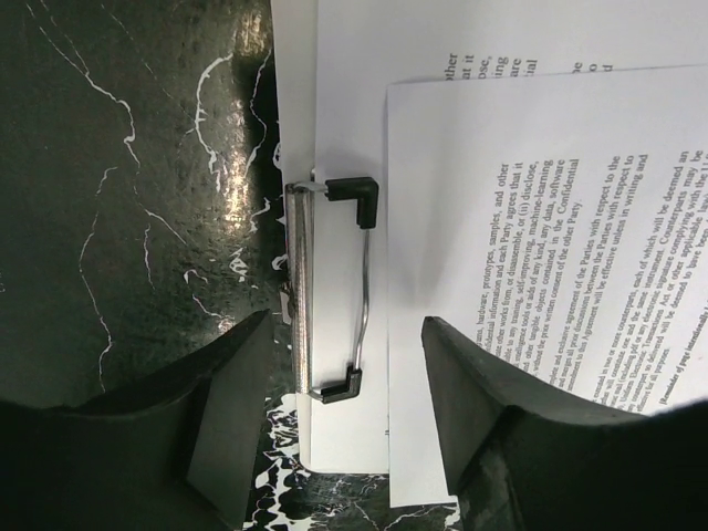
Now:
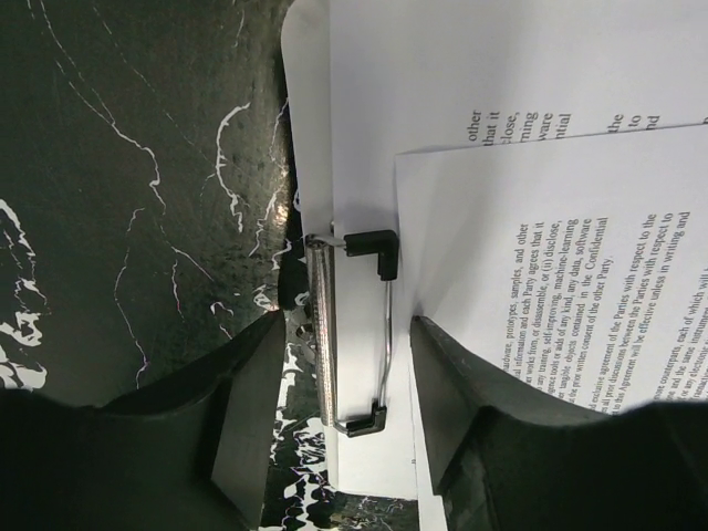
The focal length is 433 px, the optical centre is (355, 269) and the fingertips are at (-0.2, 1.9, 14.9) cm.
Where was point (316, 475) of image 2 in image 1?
[290, 458]
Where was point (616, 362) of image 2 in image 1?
[581, 310]
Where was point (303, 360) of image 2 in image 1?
[279, 330]
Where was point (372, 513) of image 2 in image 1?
[346, 497]
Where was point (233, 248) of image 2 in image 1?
[211, 209]
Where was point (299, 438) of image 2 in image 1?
[272, 418]
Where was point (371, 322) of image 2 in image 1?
[348, 276]
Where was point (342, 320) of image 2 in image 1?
[319, 273]
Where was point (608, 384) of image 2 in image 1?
[573, 333]
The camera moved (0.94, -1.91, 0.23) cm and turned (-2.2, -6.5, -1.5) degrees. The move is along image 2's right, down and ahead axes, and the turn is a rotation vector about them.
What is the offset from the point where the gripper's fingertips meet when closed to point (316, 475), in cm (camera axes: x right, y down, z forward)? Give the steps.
Match in image 1: (290, 458)
Lens distortion: small
Corrected for the turn = (290, 458) rotated by (2.2, 6.5, 1.5) degrees = (336, 436)
Parallax in y = 436 - 475 = -39 px
Pixels from centre = 436 - 269 = 167 px
Depth = (focal length × move down - pixels from centre × move ahead) / parallax = (433 × (-1.91) - 167 × 0.23) / (-39) = (-827.03 - 38.41) / (-39) = -865.44 / (-39) = 22.2 cm
Right of the camera = (x - centre x) × depth / focal length = (316 - 355) × 22.2 / 433 = -2.0 cm
Down from the camera = (y - centre y) × depth / focal length = (475 - 269) × 22.2 / 433 = 10.6 cm
From the fingertips = (right, down, depth) - fingertips = (-2.0, 10.6, 22.2) - (-0.2, 1.9, 14.9) = (-1.8, 8.7, 7.3) cm
Between the fingers? no
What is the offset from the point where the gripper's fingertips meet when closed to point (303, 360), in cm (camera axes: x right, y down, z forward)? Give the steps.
Match in image 1: (279, 330)
Lens distortion: small
Corrected for the turn = (279, 330) rotated by (2.2, 6.5, 1.5) degrees = (328, 311)
Parallax in y = 311 - 360 = -49 px
Pixels from centre = 311 - 269 = 42 px
Depth = (focal length × move down - pixels from centre × move ahead) / parallax = (433 × (-1.91) - 42 × 0.23) / (-49) = (-827.03 - 9.66) / (-49) = -836.69 / (-49) = 17.1 cm
Right of the camera = (x - centre x) × depth / focal length = (303 - 355) × 17.1 / 433 = -2.1 cm
Down from the camera = (y - centre y) × depth / focal length = (360 - 269) × 17.1 / 433 = 3.6 cm
From the fingertips = (right, down, depth) - fingertips = (-2.1, 3.6, 17.1) - (-0.2, 1.9, 14.9) = (-1.9, 1.7, 2.2) cm
Between the fingers? no
